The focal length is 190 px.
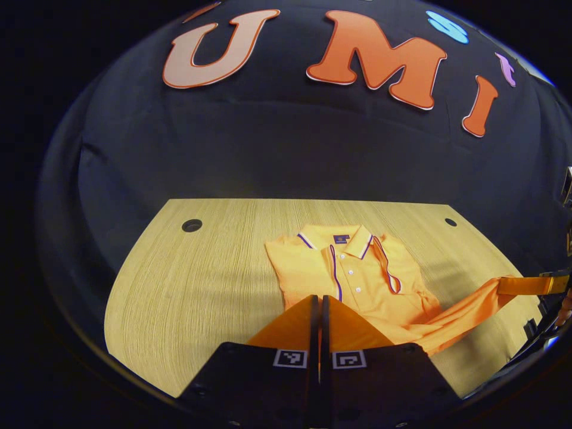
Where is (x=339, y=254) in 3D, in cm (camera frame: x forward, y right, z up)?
(37.0, 10.7, -9.4)

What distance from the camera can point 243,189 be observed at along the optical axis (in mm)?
555

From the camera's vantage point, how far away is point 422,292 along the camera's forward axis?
264mm

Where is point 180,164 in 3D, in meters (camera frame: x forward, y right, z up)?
(0.486, -0.319, 0.164)

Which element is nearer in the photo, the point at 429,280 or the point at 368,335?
the point at 368,335

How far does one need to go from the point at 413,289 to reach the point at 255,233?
36.6 centimetres

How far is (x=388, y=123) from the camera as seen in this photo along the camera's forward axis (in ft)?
1.35

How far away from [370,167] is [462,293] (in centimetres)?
47.0

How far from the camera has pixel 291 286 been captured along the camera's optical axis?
29.8cm

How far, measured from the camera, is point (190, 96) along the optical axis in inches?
14.25

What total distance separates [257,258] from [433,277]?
0.38 metres

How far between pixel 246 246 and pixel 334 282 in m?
0.20

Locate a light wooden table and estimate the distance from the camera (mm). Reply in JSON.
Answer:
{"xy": [207, 280], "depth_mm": 312}

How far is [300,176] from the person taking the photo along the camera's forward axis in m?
0.54

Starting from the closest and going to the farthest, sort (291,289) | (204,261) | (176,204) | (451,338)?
1. (451,338)
2. (291,289)
3. (204,261)
4. (176,204)

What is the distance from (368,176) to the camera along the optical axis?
536 mm

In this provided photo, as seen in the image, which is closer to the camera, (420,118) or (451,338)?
(451,338)

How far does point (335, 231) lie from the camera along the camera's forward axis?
0.43m
